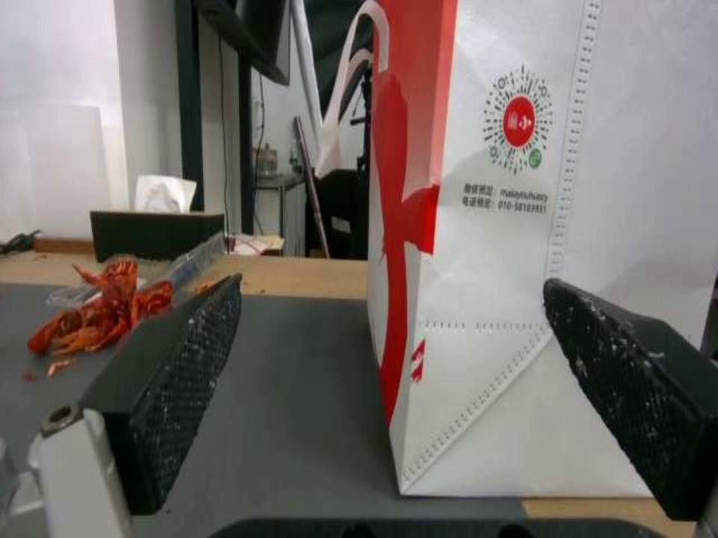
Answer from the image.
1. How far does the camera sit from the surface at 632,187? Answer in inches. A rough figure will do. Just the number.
9
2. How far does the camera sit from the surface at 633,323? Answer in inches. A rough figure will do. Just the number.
3
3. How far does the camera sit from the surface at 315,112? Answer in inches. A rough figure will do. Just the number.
50
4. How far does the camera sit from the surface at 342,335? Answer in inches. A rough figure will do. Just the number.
19
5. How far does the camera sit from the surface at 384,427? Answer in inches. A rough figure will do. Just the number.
13
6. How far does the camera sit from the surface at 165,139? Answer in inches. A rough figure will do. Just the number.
38
